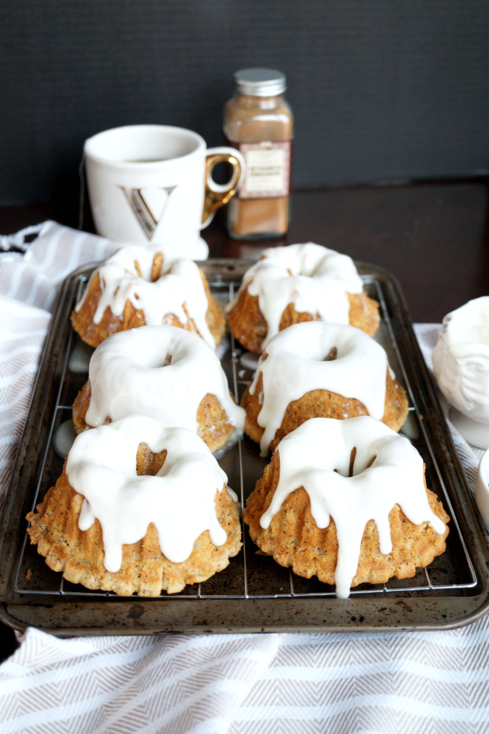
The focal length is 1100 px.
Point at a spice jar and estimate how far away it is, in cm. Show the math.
Pixel: (260, 154)
Endpoints: (260, 69), (261, 236)
Size in pixels = sqrt((261 - 260)^2 + (236 - 69)^2) = 167 px
Physical size ≈ 11.9 cm
Depth = focal length * physical size / size in pixels = 1100 * 11.9 / 167 = 78.4 cm
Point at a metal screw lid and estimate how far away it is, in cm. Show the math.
Pixel: (260, 82)
Endpoints: (234, 80), (285, 83)
Size in pixels = sqrt((285 - 234)^2 + (83 - 80)^2) = 51 px
Physical size ≈ 3.5 cm
Depth = focal length * physical size / size in pixels = 1100 * 3.5 / 51 = 75.5 cm
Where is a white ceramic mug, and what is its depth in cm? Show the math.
Pixel: (156, 184)
Endpoints: (87, 179), (236, 189)
Size in pixels = sqrt((236 - 87)^2 + (189 - 179)^2) = 149 px
Physical size ≈ 10.5 cm
Depth = focal length * physical size / size in pixels = 1100 * 10.5 / 149 = 77.5 cm
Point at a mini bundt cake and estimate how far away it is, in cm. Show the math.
Pixel: (137, 511)
Endpoints: (27, 518), (236, 504)
Size in pixels = sqrt((236 - 27)^2 + (518 - 504)^2) = 209 px
Physical size ≈ 10.5 cm
Depth = focal length * physical size / size in pixels = 1100 * 10.5 / 209 = 55.3 cm
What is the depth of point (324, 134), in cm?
90.7
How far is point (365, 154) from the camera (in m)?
0.926
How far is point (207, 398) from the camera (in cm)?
63.2
